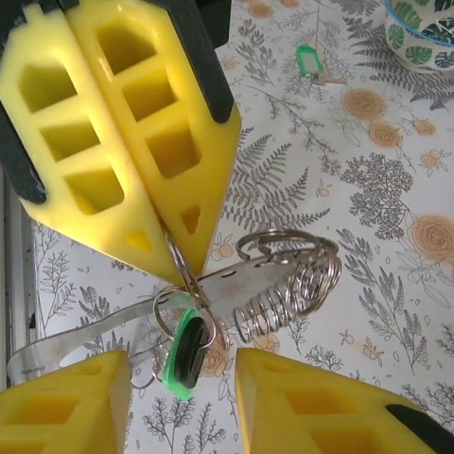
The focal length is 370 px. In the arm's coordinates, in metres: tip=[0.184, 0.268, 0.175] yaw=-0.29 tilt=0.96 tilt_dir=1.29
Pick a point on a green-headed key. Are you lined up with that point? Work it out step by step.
Green-headed key: at (190, 353)
Going straight down, the gripper lands at: (183, 367)
Offset right in the picture ≈ 0.002 m
Offset up in the picture ≈ 0.004 m
Picture right, in the arm's axes = (cos(yaw), sin(yaw)) = (cos(-0.29), sin(-0.29)) = (0.958, -0.286)
Picture up, in the arm's axes = (-sin(yaw), cos(yaw)) = (0.286, 0.958)
Move = offset right × picture right + offset up × picture up = 0.002 × (0.958, -0.286) + 0.004 × (0.286, 0.958) = (0.003, 0.003) m
New position = tip + move = (0.184, 0.268) + (0.003, 0.003) = (0.187, 0.271) m
Length of the move = √(0.003² + 0.003²) = 0.004 m
Lined up (within 0.02 m)? 0.004 < 0.02, so yes
